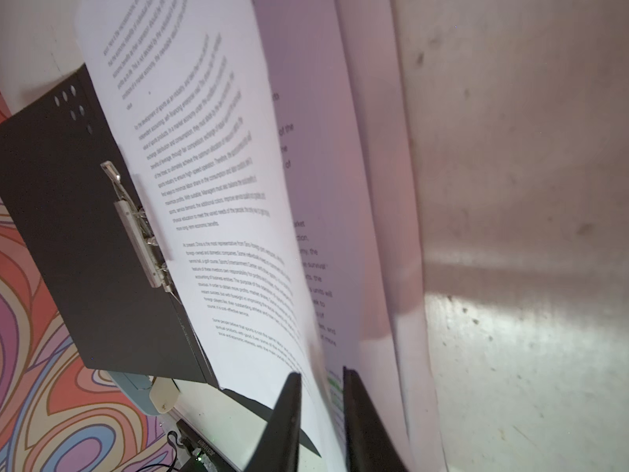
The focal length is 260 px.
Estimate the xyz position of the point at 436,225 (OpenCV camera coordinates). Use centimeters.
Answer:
(4.3, -0.4, 9.2)

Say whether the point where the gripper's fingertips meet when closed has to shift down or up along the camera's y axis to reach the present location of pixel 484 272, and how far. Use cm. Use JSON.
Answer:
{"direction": "up", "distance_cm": 3.8}

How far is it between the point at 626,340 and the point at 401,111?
0.089 m

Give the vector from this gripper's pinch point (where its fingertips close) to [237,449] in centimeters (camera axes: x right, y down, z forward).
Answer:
(-10.6, 22.1, 26.8)

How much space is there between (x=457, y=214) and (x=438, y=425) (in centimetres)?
10.0

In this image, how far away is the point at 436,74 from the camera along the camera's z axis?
7.6cm

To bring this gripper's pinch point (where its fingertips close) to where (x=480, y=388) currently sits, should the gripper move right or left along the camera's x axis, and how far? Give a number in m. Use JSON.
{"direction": "right", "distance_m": 0.066}

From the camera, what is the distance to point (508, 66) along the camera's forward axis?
2.60 inches

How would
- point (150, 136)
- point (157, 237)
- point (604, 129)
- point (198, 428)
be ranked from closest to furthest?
point (604, 129), point (150, 136), point (157, 237), point (198, 428)

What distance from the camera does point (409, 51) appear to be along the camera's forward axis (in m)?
0.078

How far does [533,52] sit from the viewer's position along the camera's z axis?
0.205ft

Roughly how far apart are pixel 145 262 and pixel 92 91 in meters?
0.131

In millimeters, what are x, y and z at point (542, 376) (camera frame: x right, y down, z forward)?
(79, 45, 89)

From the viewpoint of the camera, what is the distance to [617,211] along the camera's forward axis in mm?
64

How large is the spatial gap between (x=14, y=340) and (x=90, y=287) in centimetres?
34.2

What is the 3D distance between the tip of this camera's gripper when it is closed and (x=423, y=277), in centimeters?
5.5

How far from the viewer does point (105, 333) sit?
34.7 cm

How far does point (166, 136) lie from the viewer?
0.158 metres

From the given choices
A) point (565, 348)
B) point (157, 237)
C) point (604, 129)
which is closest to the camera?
point (604, 129)

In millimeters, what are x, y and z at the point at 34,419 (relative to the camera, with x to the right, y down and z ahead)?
(-526, 323, 510)

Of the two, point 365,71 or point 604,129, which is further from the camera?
point 365,71

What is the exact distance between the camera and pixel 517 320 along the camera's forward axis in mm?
87

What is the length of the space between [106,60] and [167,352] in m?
0.276

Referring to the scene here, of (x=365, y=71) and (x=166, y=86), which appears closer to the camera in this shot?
(x=365, y=71)

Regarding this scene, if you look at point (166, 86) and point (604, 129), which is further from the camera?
point (166, 86)

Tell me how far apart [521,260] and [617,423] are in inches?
2.23

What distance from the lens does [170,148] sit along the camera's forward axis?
15.9 cm
